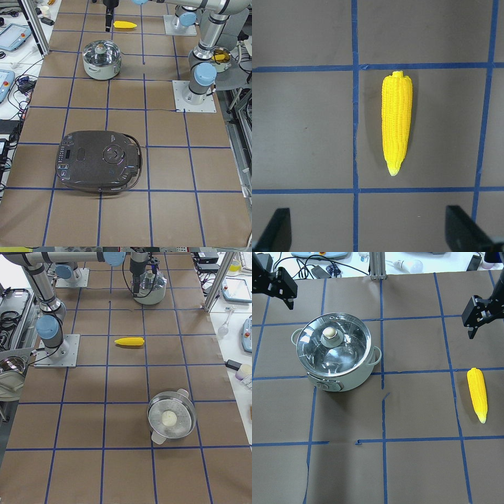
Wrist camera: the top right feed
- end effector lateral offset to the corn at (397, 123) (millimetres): right by 69
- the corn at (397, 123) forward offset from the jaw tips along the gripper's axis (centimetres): 27
